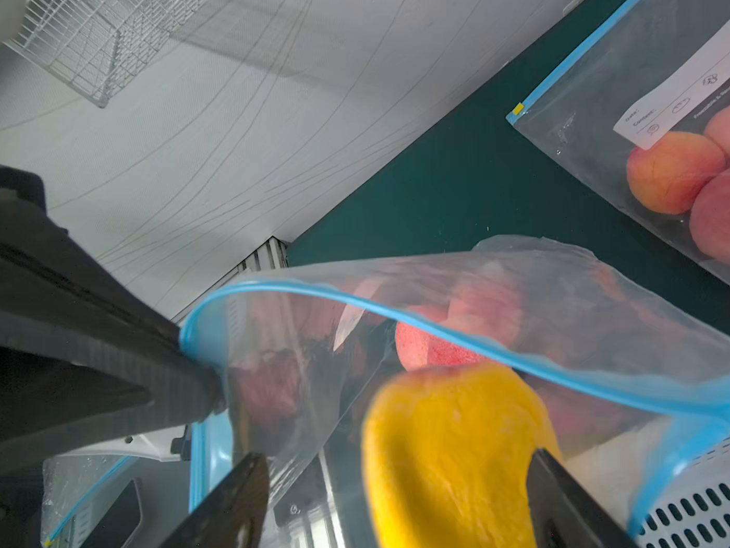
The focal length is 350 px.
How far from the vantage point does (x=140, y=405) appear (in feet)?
0.329

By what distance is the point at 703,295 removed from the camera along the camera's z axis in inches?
11.60

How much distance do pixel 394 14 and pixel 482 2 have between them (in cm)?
12.3

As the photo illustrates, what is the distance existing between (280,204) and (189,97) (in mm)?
190

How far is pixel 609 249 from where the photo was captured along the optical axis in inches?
13.73

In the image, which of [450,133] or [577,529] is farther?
[450,133]

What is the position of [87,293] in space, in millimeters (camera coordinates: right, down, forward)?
(-72, 5, 98)

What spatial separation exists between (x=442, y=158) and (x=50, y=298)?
502mm

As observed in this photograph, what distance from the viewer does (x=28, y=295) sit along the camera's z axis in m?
0.087

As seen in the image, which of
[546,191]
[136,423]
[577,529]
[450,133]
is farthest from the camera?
[450,133]

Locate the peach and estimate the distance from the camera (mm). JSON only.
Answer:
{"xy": [452, 472], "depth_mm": 108}

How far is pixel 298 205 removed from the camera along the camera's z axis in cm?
60.7

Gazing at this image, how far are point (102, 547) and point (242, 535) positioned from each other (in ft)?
2.260

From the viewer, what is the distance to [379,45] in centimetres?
46.2

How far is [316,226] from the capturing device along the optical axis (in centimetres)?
60.5

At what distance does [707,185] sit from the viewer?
27.4 cm

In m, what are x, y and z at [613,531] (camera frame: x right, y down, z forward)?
(0.048, 0.046, 0.063)

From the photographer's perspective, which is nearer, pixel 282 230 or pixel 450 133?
pixel 450 133
